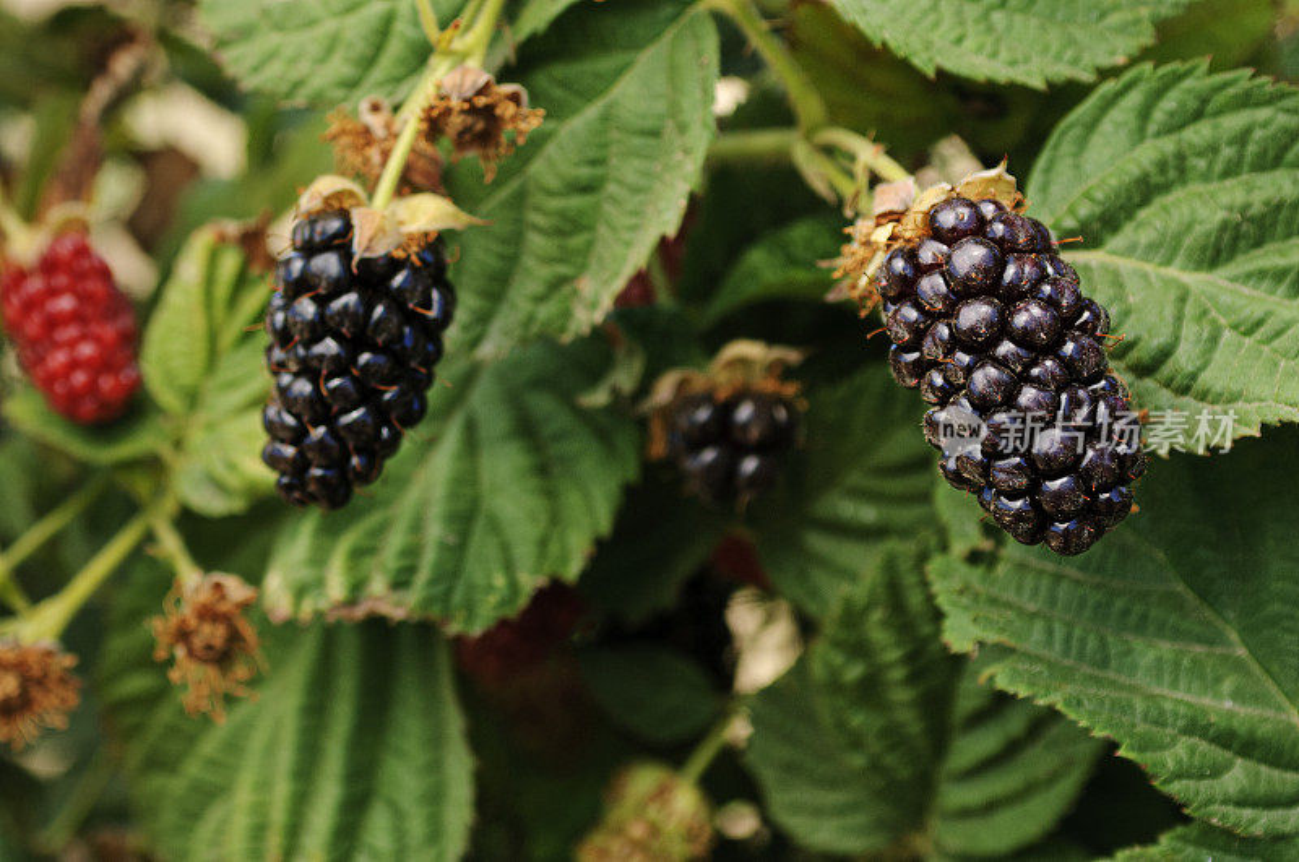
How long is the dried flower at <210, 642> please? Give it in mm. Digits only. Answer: 14
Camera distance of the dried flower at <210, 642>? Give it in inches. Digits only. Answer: 5.6
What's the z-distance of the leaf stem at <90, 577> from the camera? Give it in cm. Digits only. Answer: 15.4
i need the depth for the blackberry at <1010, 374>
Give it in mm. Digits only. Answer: 102
